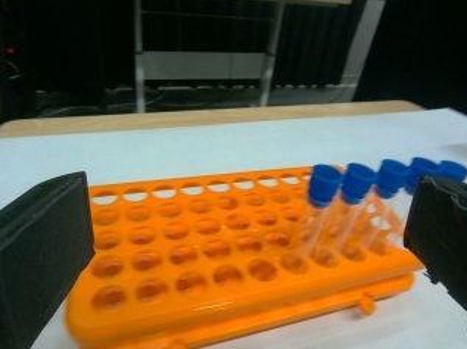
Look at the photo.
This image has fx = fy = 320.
The blue cap near (327, 177): how wide? Give it in centimeters.
1.5 cm.
How long is the blue cap near (327, 177) physically? Give it in centimeters.
2.3 cm.
Q: distance between the blue cap near (327, 177) and the test tube near (360, 175)? Give it in centimeters.
1.8 cm.
